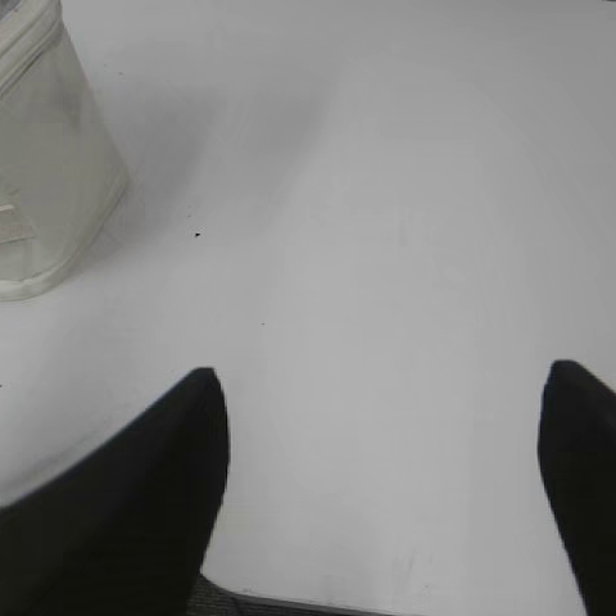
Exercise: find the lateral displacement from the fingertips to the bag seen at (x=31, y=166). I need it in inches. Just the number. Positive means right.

-7.4

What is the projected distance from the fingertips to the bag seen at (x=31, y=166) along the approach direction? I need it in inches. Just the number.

9.6

